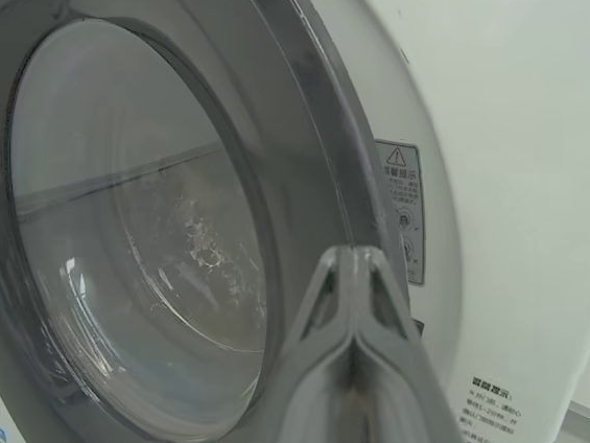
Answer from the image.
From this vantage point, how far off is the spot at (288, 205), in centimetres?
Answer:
17.2 centimetres
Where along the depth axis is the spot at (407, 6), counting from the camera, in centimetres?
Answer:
20.3 centimetres
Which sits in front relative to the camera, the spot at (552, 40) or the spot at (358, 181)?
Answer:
The spot at (358, 181)
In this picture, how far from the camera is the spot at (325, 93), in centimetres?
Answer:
15.2 centimetres
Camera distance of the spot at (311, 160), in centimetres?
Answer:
15.9 centimetres
